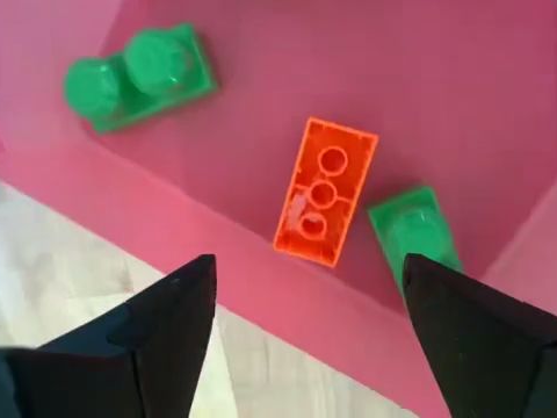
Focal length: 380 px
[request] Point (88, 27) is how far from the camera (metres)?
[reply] 0.181 m
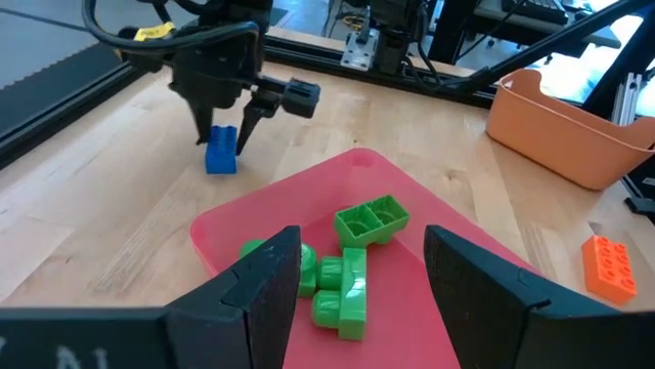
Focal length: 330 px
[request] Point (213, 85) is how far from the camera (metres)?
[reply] 0.262 m
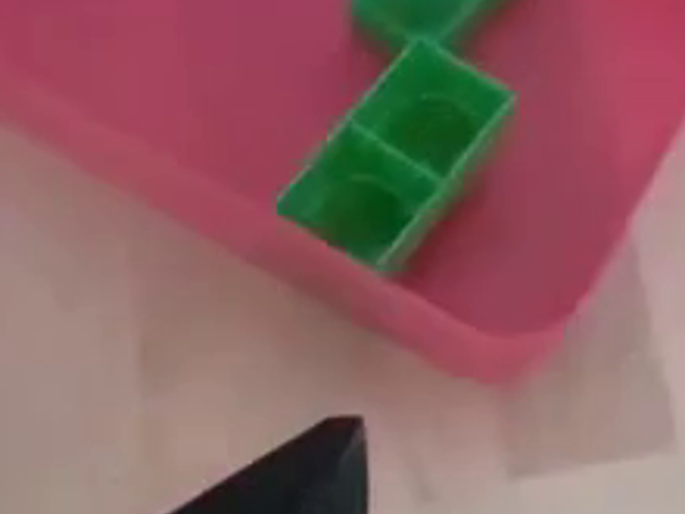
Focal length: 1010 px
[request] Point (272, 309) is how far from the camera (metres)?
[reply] 0.285 m
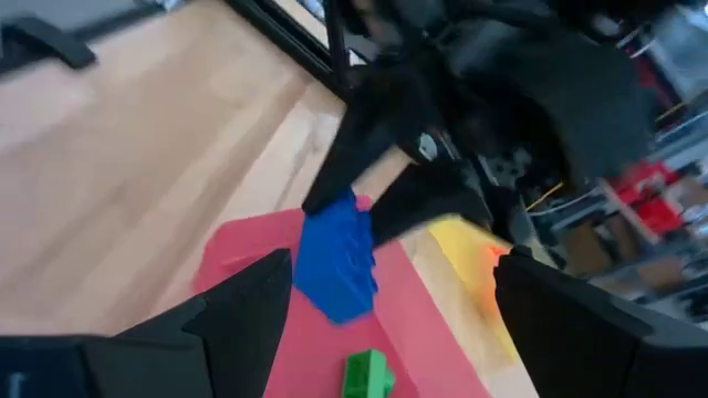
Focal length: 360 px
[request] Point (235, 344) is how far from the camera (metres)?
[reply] 0.068 m
